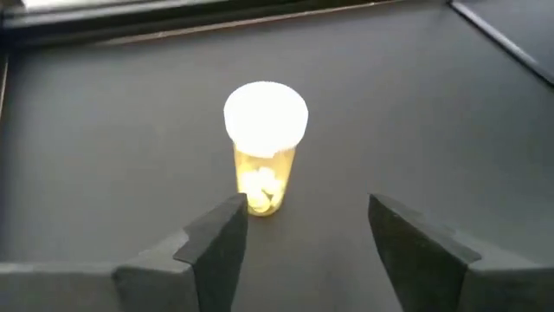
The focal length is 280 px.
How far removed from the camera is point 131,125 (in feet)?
0.528

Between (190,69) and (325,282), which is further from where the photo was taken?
(190,69)

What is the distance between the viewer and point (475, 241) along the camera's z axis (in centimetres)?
6.6

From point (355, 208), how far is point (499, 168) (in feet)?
0.326

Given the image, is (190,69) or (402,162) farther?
(190,69)

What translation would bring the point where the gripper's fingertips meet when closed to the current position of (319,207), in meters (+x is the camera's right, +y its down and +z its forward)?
(0.011, 0.006, 0.034)

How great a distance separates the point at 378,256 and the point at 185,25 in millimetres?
206

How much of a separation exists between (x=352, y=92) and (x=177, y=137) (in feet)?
0.389

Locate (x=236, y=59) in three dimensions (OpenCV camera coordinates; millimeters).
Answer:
(-30, -71, 200)

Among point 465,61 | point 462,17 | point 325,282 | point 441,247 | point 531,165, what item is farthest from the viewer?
point 462,17

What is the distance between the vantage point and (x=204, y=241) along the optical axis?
0.067 m

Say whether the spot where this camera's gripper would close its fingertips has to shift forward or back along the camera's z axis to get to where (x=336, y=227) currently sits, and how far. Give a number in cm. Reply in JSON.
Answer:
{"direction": "forward", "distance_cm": 2.9}

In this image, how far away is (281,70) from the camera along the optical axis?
0.651 ft

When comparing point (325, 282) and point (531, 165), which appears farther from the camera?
point (531, 165)

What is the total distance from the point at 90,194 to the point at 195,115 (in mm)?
69

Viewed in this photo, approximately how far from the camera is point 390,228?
8.6cm

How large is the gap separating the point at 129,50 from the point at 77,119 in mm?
65

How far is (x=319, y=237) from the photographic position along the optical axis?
0.135m

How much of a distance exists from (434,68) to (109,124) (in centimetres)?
23.1

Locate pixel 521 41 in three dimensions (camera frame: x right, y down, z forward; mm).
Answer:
(217, -105, 248)

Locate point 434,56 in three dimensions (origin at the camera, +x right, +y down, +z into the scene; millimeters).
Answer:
(126, -83, 225)

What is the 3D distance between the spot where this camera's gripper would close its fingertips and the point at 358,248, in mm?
44

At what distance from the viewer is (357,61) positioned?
0.212m

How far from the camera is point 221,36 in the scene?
213 mm

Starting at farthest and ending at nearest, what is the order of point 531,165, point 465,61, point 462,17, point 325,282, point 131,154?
1. point 462,17
2. point 465,61
3. point 531,165
4. point 131,154
5. point 325,282

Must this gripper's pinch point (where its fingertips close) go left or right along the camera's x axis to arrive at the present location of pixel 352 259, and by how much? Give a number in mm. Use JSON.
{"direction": "right", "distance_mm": 24}

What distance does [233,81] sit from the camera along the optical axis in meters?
0.188
